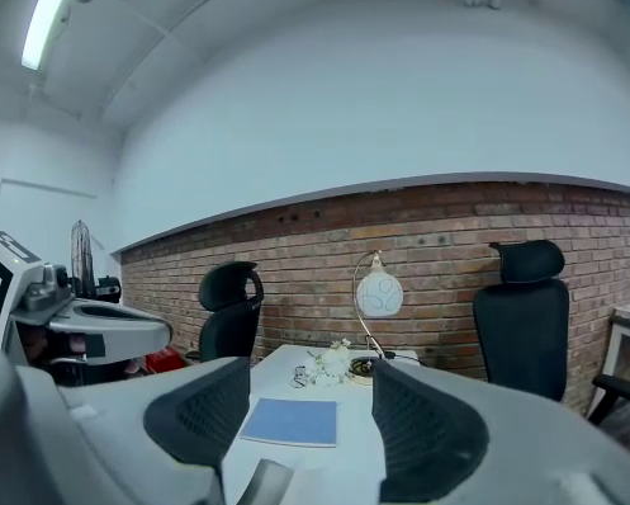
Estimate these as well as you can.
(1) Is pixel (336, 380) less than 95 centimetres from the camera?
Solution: yes
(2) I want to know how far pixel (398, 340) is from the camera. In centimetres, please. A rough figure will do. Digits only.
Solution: 73
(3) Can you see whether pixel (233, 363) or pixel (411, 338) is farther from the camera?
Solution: pixel (411, 338)
